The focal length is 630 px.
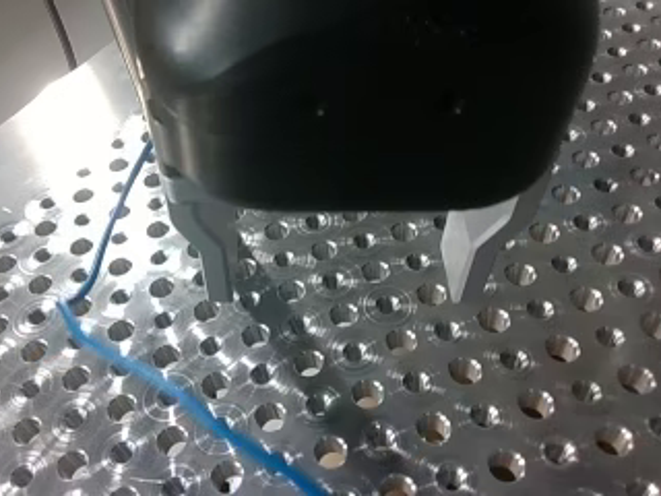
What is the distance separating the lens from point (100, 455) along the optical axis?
0.566 feet

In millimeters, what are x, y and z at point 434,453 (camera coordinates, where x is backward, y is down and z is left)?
(-165, 54, -27)

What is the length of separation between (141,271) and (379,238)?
84 millimetres

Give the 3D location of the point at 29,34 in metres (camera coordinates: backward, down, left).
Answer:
(-0.338, -0.117, 0.164)

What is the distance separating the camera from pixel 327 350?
0.188 metres

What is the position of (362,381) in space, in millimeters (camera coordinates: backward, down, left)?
(-181, 38, -9)

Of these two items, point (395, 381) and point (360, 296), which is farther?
point (360, 296)

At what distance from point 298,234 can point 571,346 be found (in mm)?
94

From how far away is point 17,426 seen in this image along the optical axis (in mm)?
181

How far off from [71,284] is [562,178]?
17.6 centimetres

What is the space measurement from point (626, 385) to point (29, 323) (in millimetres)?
184

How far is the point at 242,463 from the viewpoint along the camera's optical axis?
0.168m

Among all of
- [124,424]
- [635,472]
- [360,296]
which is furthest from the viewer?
[360,296]

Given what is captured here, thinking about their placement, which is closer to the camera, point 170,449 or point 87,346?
point 170,449

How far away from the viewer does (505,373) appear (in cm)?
17.9

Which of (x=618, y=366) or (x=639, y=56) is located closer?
(x=618, y=366)

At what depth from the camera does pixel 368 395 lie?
0.596 feet

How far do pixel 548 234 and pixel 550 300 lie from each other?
2.8 cm

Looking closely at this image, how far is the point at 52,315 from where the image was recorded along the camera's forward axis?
0.681ft

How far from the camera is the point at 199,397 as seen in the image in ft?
0.597

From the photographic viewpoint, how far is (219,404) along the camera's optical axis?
180 millimetres

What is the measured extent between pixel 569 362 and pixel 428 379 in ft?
0.128

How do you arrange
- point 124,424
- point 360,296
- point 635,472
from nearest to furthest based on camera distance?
point 635,472
point 124,424
point 360,296
